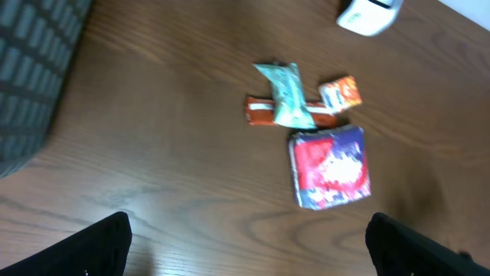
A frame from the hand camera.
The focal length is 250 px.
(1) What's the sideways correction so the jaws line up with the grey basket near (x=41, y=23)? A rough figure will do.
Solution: Left 7 inches
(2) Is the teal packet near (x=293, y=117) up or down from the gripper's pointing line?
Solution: Down
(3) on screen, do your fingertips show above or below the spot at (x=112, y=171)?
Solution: Below
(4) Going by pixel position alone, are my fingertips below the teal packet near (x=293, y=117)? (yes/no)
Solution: Yes
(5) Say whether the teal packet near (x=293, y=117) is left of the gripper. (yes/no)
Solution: No
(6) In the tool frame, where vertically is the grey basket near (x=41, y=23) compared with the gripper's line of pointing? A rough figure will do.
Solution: Up 3 inches
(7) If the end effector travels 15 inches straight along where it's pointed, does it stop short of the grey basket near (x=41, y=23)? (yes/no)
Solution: No
